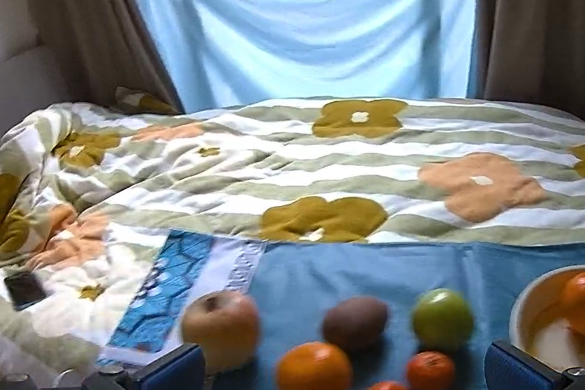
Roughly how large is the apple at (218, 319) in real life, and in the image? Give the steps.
Real size: about 6.9 cm
Opposite edges: (212, 292), (231, 369)
Apparent size = sqrt((231 - 212)^2 + (369 - 292)^2) = 79 px
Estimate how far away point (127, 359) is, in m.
0.384
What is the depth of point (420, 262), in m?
0.479
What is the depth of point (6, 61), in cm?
110.3
